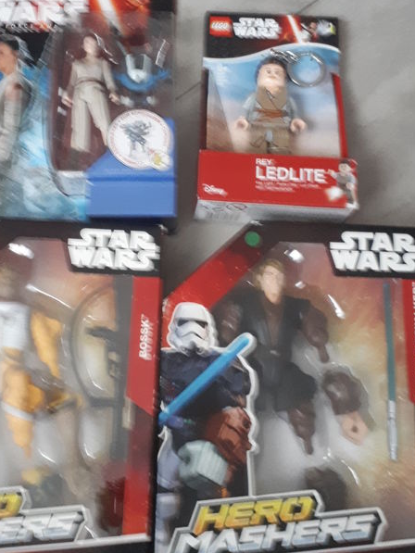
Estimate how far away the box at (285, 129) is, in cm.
48.1
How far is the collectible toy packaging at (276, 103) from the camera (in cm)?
48.1
